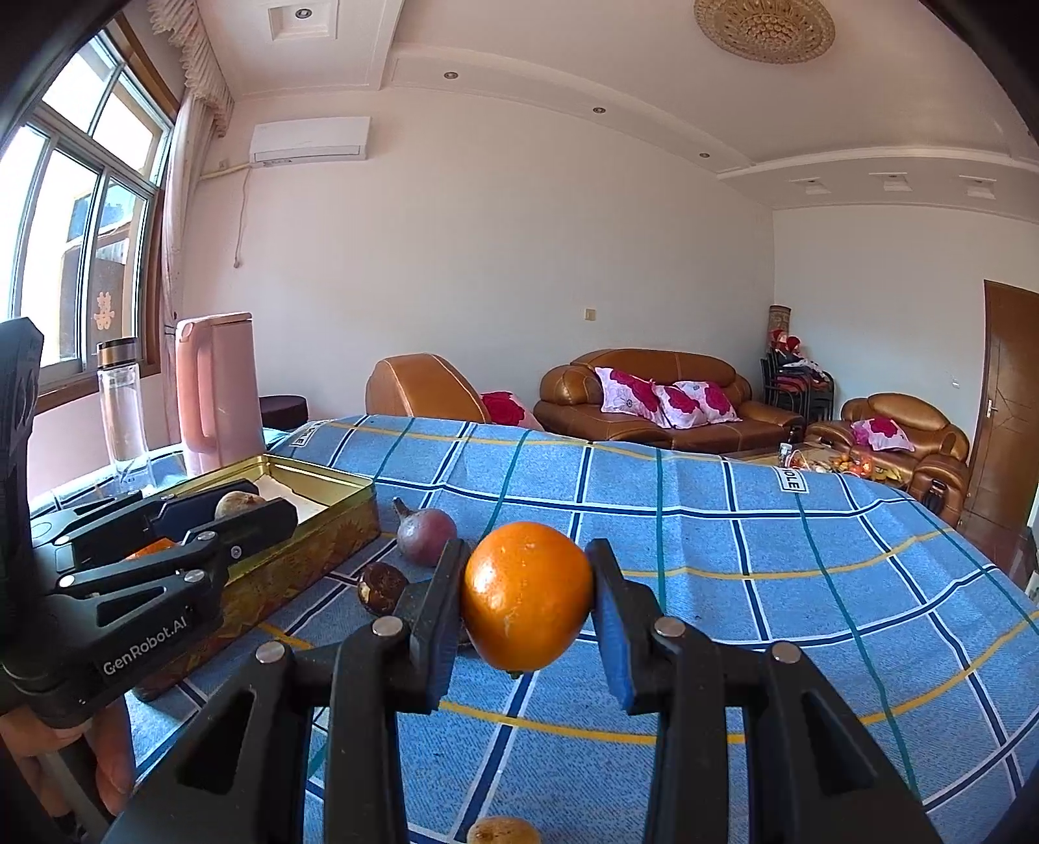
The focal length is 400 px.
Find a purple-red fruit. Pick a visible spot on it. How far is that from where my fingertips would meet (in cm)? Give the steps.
Where the fingertips would meet: pixel (527, 556), depth ≈ 12.9 cm
Purple-red fruit: pixel (426, 536), depth ≈ 29.5 cm
Forward = object depth - fingertip depth = 29.5 - 12.9 = 16.6 cm
Right of the fingertips ≈ -7.6 cm
Down from the fingertips ≈ 3.2 cm
Total distance = sqrt(forward^2 + right^2 + down^2) = sqrt(16.6^2 + (-7.6)^2 + 3.2^2) = 18.5 cm
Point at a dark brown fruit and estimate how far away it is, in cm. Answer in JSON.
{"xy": [380, 588], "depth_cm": 24.0}
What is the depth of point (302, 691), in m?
0.058
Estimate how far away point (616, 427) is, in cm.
218.7
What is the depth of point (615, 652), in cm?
7.3
